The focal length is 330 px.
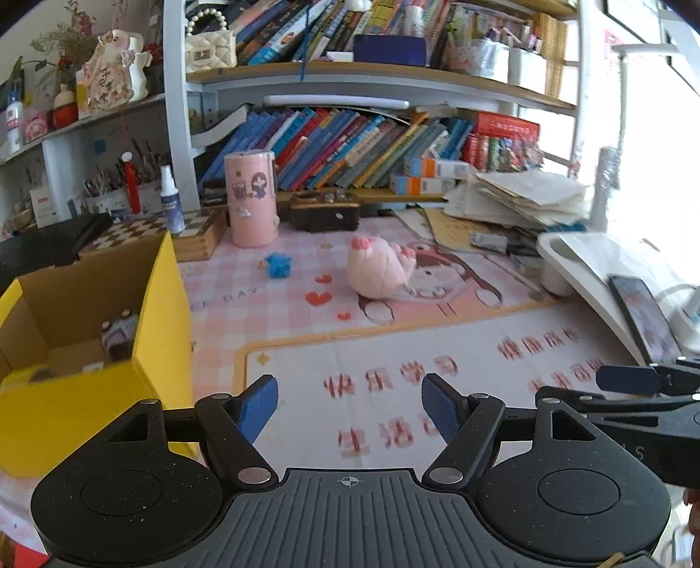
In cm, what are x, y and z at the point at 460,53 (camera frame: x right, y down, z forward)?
(23.5, -53.4, 52.5)

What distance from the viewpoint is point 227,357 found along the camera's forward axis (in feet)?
1.07

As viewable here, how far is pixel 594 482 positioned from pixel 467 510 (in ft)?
0.10

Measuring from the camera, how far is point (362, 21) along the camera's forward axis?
0.51 m

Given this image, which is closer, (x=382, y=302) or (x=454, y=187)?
(x=382, y=302)

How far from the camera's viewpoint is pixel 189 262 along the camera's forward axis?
50.3 cm

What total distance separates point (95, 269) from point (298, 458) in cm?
31.1

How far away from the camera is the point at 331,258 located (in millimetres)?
516

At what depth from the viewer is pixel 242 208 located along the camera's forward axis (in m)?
0.51

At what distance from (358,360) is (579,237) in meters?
0.42

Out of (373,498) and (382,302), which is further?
(382,302)

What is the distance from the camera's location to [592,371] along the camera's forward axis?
0.30m

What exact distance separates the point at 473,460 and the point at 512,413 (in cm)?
3.2

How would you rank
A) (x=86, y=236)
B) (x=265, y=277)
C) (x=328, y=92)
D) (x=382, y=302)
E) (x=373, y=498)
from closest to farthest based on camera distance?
1. (x=373, y=498)
2. (x=382, y=302)
3. (x=265, y=277)
4. (x=86, y=236)
5. (x=328, y=92)

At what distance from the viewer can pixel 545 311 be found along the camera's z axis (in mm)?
403

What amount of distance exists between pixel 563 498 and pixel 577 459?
1.4cm

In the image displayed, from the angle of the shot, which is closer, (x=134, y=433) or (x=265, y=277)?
(x=134, y=433)

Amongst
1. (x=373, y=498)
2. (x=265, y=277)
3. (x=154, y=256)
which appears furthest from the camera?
(x=265, y=277)

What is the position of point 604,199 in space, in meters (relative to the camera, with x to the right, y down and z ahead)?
(0.482, -0.195, 0.462)

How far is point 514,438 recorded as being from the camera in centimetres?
8.3

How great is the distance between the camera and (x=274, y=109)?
0.61 metres

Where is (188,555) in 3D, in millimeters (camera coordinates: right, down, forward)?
(-26, 41, 36)

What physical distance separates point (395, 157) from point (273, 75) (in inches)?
12.95
